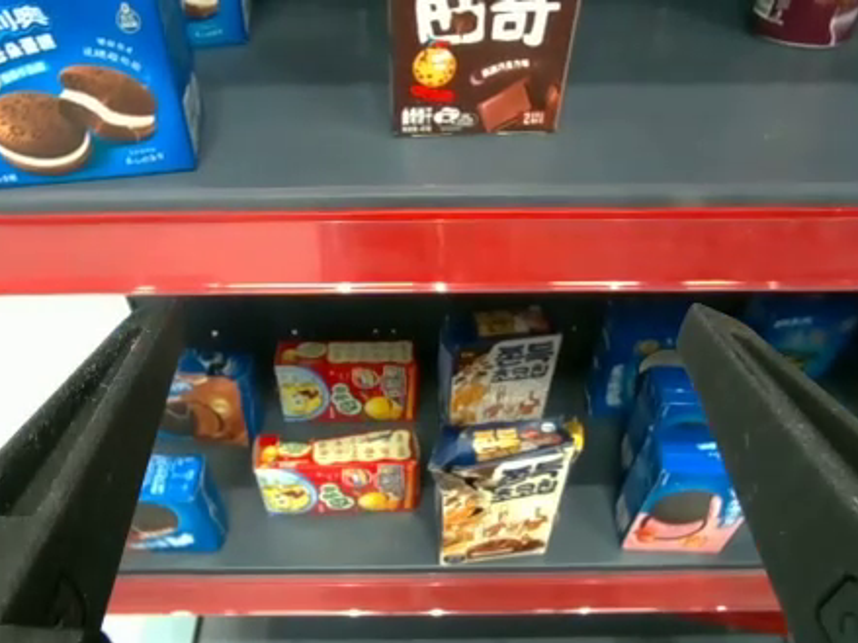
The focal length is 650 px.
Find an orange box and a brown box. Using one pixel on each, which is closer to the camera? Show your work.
Orange box: pixel (344, 475), depth: about 62.2 cm
Brown box: pixel (483, 49), depth: about 31.8 cm
Comparison: 31.8 < 62.2
Closer: brown box
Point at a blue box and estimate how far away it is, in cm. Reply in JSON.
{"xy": [57, 77], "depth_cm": 29.5}
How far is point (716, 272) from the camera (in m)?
0.315
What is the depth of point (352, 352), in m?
0.691
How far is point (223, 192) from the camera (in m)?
0.316
